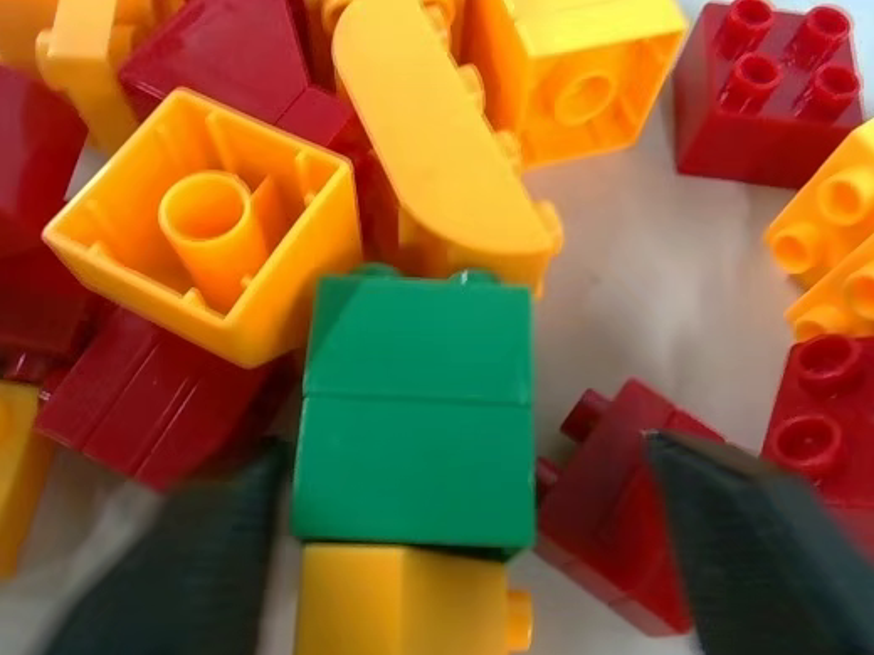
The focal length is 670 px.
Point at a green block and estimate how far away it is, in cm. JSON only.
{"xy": [415, 439], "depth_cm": 8.7}
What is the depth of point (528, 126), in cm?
12.8
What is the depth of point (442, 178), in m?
0.10
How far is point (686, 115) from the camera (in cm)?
13.9
